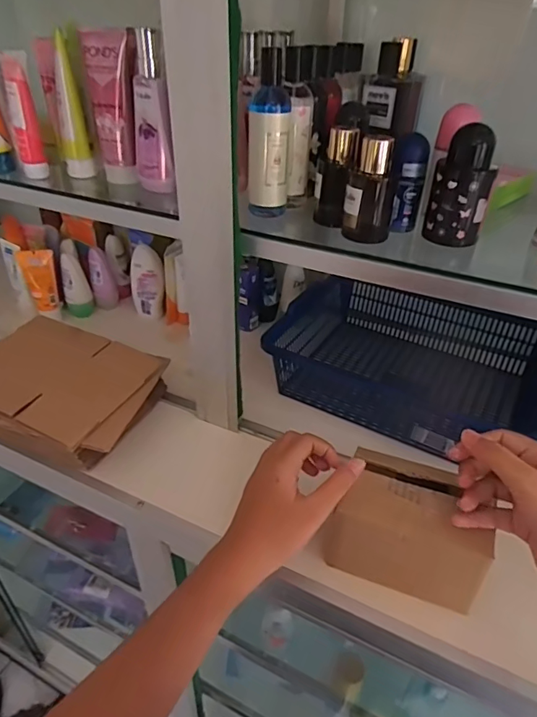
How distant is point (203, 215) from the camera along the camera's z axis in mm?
436

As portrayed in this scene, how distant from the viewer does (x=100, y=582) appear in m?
0.883

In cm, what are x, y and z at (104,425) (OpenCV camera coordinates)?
(-17.8, 7.3, 51.1)

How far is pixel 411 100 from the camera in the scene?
541 millimetres

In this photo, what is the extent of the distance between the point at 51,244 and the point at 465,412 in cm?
72.0

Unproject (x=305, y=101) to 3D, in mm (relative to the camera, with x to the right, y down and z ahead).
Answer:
(37, -260, 479)

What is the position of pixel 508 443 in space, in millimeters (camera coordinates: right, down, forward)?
(188, 67, 370)

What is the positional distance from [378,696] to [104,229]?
1258 mm

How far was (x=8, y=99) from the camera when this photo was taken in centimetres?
56.7

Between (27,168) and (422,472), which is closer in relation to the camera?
(422,472)

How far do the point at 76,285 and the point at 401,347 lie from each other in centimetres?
53.5

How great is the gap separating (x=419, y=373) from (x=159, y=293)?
430 mm

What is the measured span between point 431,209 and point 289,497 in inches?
11.48

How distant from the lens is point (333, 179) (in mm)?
465

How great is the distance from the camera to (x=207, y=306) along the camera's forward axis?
1.628 feet

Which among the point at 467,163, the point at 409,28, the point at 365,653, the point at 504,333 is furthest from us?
the point at 365,653

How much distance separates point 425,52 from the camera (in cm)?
79.0

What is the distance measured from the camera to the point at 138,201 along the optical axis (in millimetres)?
605

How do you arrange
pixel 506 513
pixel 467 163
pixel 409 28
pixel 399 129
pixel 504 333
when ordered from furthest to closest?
pixel 409 28
pixel 504 333
pixel 399 129
pixel 467 163
pixel 506 513

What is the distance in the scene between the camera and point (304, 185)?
516 mm

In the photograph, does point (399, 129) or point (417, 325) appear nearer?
point (399, 129)

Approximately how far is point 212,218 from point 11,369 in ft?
1.025
